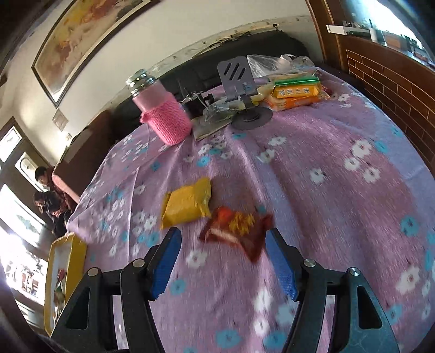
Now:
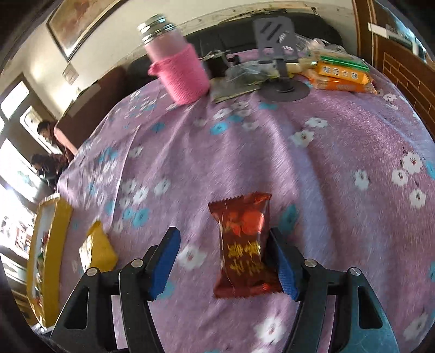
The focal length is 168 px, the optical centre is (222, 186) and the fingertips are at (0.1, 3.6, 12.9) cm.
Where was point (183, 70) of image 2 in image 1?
[168, 117]
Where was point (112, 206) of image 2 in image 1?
[126, 235]
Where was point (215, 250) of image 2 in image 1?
[213, 250]
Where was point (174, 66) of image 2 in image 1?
[160, 114]
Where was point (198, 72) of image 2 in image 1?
[181, 116]
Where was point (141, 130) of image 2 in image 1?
[141, 170]
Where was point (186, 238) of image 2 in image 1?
[190, 245]
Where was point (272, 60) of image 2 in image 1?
[237, 97]
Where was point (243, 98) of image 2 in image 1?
[219, 133]
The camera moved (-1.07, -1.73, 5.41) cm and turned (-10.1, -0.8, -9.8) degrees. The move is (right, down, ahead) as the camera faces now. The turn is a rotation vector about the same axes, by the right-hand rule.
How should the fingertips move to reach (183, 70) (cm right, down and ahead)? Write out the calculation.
Same point in image 1: (168, 117)
Lens distortion: too large to triangulate
Estimated depth ≈ 22.2 cm
Right of the camera ≈ -6.4 cm
Down from the camera ≈ -19.1 cm
From the fingertips = (right, down, depth) - fingertips = (-6.4, -19.1, 22.2) - (0.1, 3.6, 12.9) = (-6.5, -22.7, 9.3) cm
Is that point where the fingertips would close? no
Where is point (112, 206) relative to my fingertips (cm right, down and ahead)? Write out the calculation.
Same point in image 1: (126, 235)
Lens distortion: too large to triangulate
Estimated depth ≈ 20.2 cm
Right of the camera ≈ -15.8 cm
Down from the camera ≈ 2.8 cm
From the fingertips = (right, down, depth) - fingertips = (-15.8, 2.8, 20.2) - (0.1, 3.6, 12.9) = (-15.9, -0.8, 7.3) cm
Is that point where the fingertips would close? no
